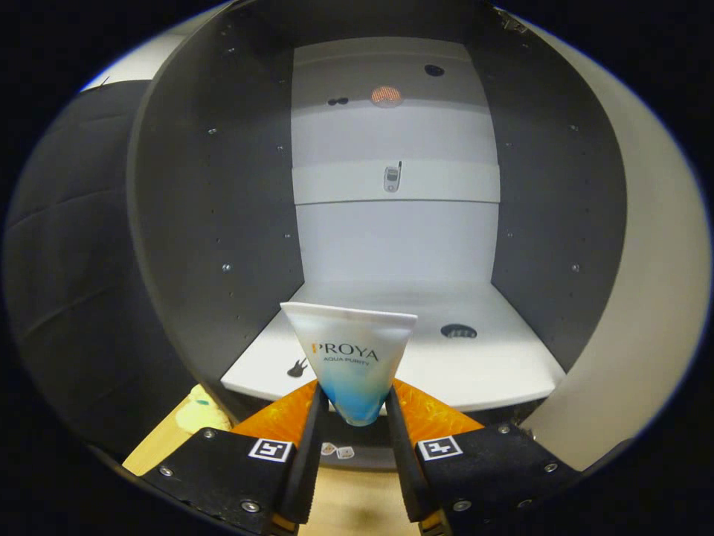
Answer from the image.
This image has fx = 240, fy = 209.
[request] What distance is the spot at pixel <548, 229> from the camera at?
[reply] about 8.1 inches
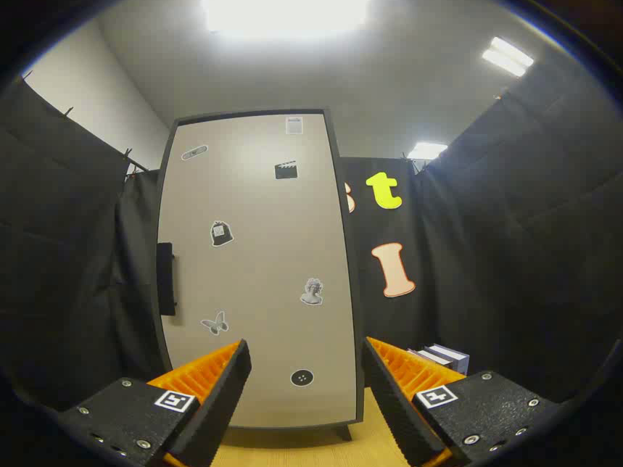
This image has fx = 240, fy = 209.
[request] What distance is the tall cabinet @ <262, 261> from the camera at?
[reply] about 15.5 inches
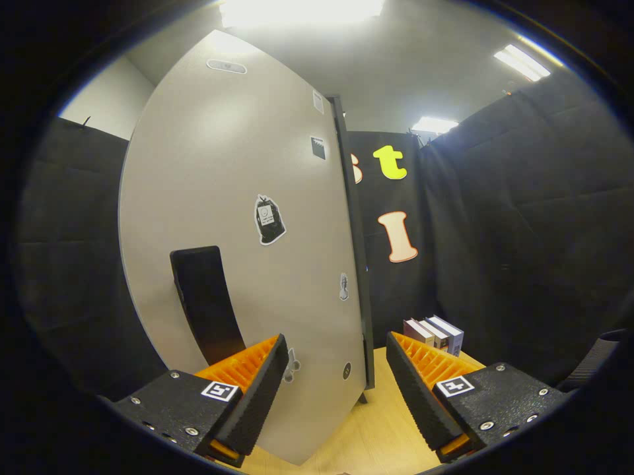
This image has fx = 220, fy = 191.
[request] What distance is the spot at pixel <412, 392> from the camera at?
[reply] about 2.9 inches
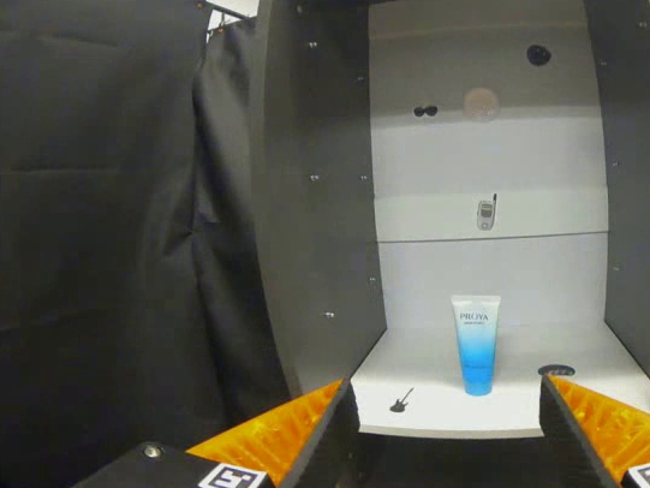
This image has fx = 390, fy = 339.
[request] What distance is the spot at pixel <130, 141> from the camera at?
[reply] about 37.5 inches
